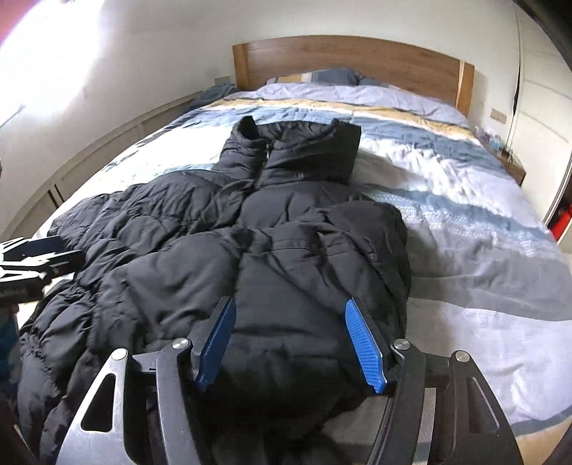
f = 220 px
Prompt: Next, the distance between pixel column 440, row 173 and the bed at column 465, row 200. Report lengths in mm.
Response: 120 mm

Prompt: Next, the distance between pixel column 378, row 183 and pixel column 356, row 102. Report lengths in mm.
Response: 934 mm

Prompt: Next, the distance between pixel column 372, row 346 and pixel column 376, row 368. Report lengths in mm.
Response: 10 mm

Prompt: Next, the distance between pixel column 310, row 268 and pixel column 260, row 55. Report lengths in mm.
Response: 1852 mm

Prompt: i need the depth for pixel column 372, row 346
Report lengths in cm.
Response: 7.2 cm

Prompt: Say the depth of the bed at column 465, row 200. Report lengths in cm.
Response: 36.3 cm

